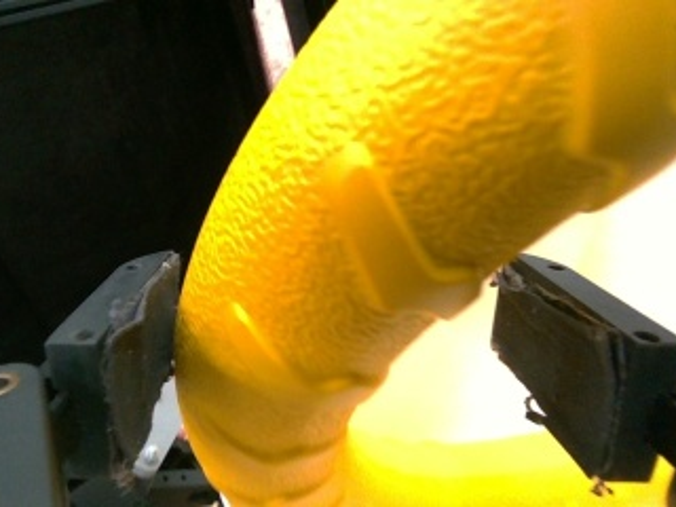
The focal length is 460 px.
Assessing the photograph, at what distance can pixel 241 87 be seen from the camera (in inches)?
50.96

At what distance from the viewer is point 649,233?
268 mm

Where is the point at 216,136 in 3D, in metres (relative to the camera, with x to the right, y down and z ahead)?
(-0.339, -0.327, 1.253)

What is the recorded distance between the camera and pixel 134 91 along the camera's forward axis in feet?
3.451

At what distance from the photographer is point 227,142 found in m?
1.288

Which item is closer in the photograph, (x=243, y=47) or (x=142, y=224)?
(x=142, y=224)

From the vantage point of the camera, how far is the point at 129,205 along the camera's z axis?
1.106 meters

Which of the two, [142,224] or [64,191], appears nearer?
[64,191]

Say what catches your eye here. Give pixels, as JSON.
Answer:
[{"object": "banana toy", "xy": [400, 212]}]

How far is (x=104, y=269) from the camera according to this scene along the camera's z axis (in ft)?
3.608

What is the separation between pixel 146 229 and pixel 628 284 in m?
1.099

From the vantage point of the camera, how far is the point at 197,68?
3.814ft

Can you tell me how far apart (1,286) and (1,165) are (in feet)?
0.865

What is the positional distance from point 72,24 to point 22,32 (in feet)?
0.334

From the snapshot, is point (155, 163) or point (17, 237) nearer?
point (17, 237)

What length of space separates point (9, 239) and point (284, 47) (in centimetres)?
92.7

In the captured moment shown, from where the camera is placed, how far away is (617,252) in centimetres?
27.6

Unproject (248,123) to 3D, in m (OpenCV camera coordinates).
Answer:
(-0.267, -0.385, 1.339)
